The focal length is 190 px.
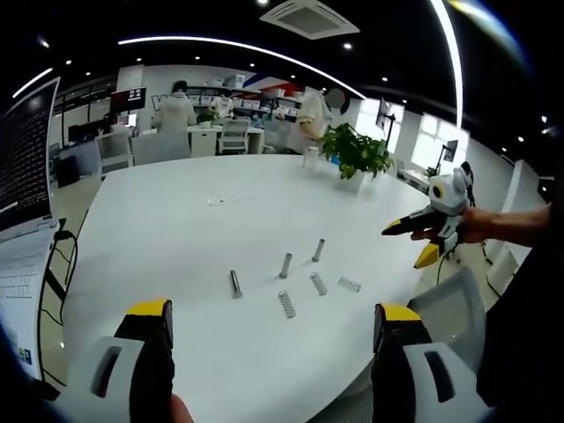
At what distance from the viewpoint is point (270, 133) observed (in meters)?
2.479

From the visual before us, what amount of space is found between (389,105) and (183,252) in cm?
661.3

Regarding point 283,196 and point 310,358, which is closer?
point 310,358

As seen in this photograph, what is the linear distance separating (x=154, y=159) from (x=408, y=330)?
52.93 inches

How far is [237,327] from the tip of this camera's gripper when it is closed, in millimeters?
189

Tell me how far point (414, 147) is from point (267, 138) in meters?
4.549

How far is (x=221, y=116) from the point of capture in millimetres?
3891

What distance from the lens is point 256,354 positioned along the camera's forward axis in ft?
0.721

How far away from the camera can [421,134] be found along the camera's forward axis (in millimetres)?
3780

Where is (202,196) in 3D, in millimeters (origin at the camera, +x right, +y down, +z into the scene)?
(-258, -80, 600)

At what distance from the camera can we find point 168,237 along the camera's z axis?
399 mm

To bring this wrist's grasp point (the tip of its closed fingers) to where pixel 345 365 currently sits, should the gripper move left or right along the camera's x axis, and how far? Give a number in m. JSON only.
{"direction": "right", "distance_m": 0.102}

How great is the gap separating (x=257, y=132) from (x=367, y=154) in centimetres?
260.0

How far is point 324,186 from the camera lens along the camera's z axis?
35.49 inches

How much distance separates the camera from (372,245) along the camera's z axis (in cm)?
51.3

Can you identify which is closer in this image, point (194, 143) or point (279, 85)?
point (194, 143)

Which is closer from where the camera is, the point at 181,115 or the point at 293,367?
the point at 293,367

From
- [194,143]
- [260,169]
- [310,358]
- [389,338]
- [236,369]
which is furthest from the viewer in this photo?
[194,143]

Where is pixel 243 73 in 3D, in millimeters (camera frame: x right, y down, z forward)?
(-1054, -4577, 4415)

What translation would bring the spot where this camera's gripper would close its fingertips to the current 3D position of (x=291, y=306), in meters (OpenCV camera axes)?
(0.021, 0.094, 0.191)

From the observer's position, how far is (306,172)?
106.6 centimetres

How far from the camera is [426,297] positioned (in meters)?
0.300

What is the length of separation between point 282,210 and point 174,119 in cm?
221.4

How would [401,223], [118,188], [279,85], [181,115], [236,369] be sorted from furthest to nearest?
[279,85] > [181,115] > [118,188] > [401,223] > [236,369]

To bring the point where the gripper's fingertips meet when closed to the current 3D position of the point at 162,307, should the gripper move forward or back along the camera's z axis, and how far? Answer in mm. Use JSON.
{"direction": "back", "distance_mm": 38}

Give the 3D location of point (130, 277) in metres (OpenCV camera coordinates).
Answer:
(-0.292, 0.113, 0.273)

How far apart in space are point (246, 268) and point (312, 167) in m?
0.887
